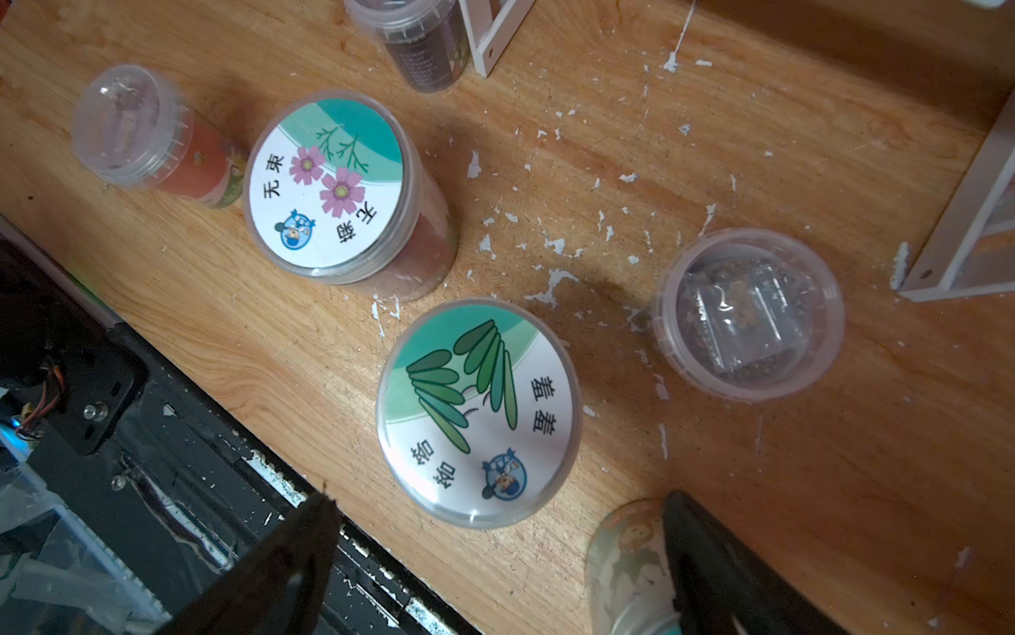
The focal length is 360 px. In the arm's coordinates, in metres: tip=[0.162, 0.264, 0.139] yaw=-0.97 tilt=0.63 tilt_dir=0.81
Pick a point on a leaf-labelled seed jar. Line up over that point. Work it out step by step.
Leaf-labelled seed jar: at (477, 413)
Spot straight below the gripper: (514, 470)
Error right in the picture ≈ -0.016 m
Error up in the picture ≈ 0.019 m
Picture right, in the arm's axes = (cos(yaw), sin(yaw)) = (cos(-0.97), sin(-0.97)) = (0.565, -0.825)
Picture up, in the arm's axes = (-sin(yaw), cos(yaw)) = (0.825, 0.565)
Move = error right * picture right + error up * picture up = -0.016 * (0.565, -0.825) + 0.019 * (0.825, 0.565) = (0.007, 0.024) m
New position = tip + move = (0.162, 0.264) + (0.007, 0.024) = (0.169, 0.288) m
Length of the move = sqrt(0.007^2 + 0.024^2) = 0.025 m
Lined up before the move (within 0.02 m)? 0.025 >= 0.02, so no
